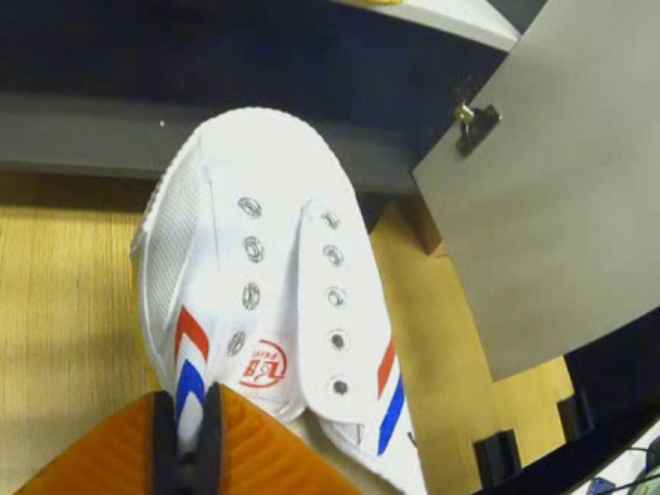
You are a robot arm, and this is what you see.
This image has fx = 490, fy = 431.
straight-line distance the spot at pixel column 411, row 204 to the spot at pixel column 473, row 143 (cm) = 15
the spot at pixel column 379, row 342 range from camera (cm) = 16
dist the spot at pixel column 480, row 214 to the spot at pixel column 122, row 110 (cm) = 35
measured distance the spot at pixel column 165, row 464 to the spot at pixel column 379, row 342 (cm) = 9
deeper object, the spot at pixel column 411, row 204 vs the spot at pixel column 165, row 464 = spot at pixel column 411, row 204
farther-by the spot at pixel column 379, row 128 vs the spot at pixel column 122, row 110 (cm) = 15
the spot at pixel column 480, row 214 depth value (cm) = 44
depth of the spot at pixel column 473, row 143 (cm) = 44
